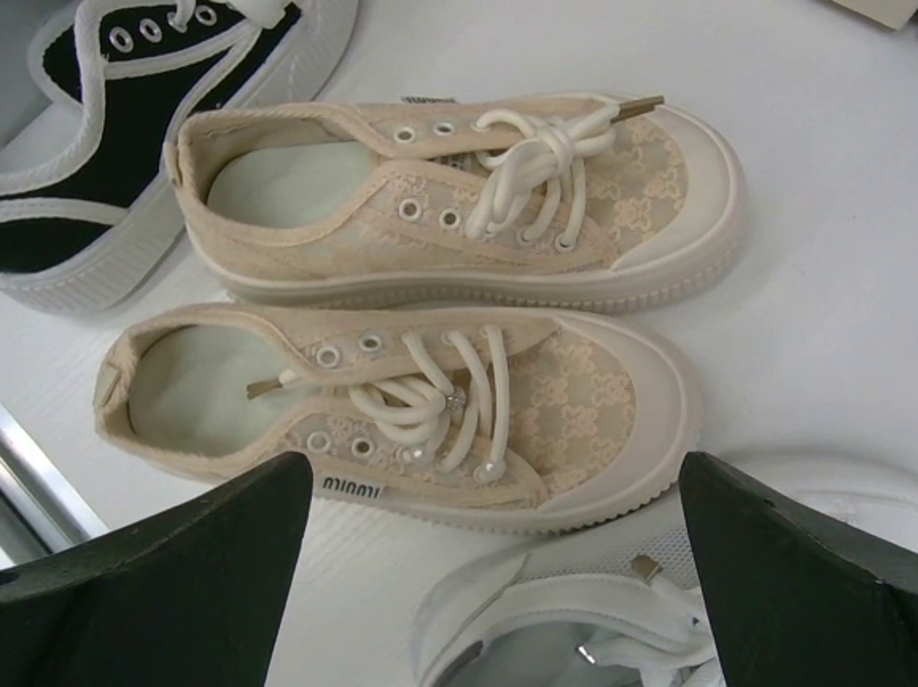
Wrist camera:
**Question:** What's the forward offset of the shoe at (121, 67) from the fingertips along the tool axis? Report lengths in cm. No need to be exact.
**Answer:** 18 cm along the approach axis.

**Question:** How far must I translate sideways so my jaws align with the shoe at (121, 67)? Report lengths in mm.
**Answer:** Around 151 mm left.

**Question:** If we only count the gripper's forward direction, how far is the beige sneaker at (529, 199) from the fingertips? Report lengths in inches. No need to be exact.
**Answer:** The beige sneaker at (529, 199) is 5 in ahead.

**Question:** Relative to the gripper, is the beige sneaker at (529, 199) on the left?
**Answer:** no

